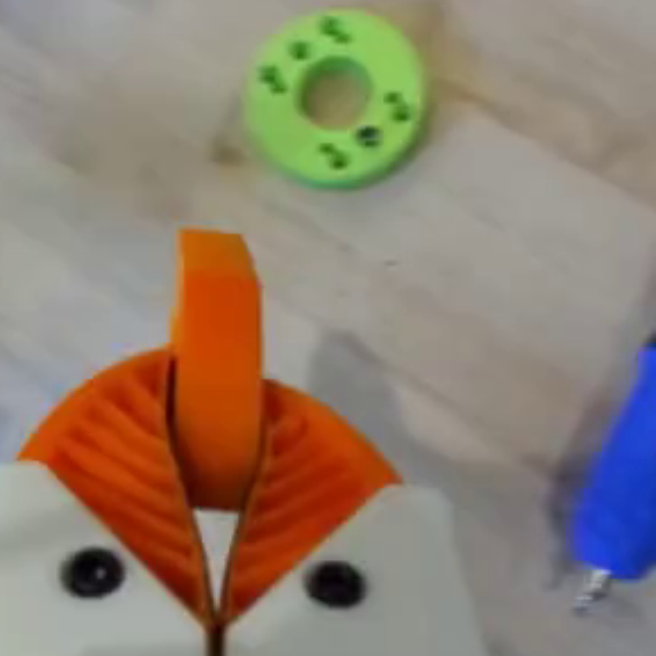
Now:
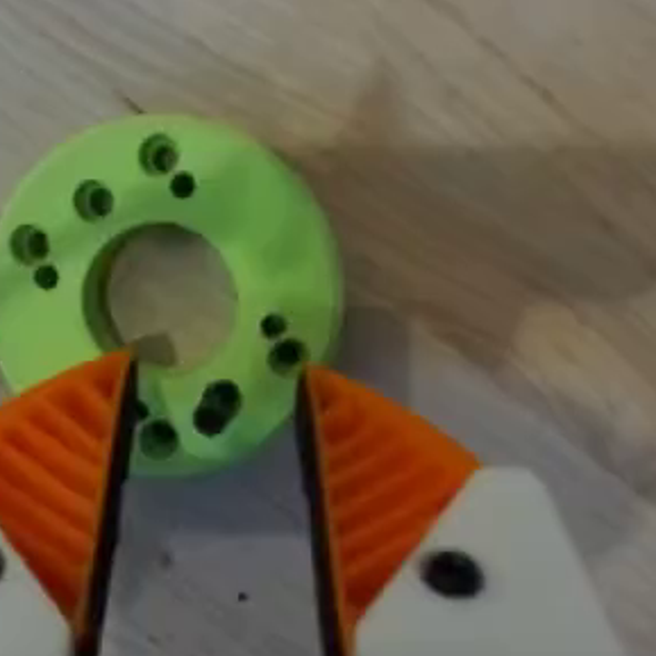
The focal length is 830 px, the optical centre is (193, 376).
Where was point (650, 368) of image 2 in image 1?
[598, 114]
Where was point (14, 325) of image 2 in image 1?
[264, 115]
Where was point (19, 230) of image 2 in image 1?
[266, 70]
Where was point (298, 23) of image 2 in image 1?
out of view
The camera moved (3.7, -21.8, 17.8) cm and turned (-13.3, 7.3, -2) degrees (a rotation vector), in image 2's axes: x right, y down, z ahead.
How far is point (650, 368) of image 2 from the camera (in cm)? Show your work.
Same point in image 1: (598, 114)
Lens distortion: small
Without the rotation = (598, 114) rotated by (13.3, -7.3, 2) degrees = (520, -83)
Parallax in y = -83 − 368 = -451 px
Pixels from centre = -83 − 376 = -459 px
Depth = (focal length × move down − pixels from centre × move ahead) ÷ parallax = (830 × (-21.8) − (-459) × 17.8) ÷ (-451) = (-18094 − (-8170.2)) ÷ (-451) = -9923.8 ÷ (-451) = 22.0 cm
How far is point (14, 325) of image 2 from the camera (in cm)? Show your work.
Same point in image 1: (264, 115)
Lens distortion: small
Without the rotation = (264, 115) rotated by (13.3, -7.3, 2) degrees = (173, -115)
Parallax in y = -115 − 325 = -440 px
Pixels from centre = -115 − 376 = -491 px
Depth = (focal length × move down − pixels from centre × move ahead) ÷ parallax = (830 × (-21.8) − (-491) × 17.8) ÷ (-440) = (-18094 − (-8739.8)) ÷ (-440) = -9354.2 ÷ (-440) = 21.3 cm
